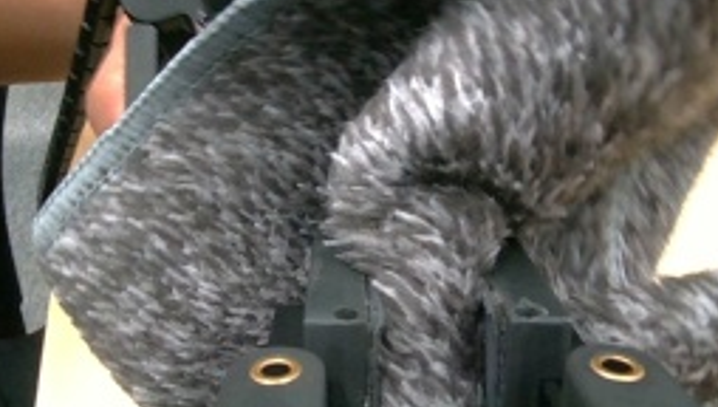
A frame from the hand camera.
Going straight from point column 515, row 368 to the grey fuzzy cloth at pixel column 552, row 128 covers 32 mm.
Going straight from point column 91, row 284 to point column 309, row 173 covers 37 mm.
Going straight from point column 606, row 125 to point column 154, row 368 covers 76 mm.
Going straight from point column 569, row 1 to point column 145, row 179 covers 63 mm.
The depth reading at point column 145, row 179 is 90 mm.
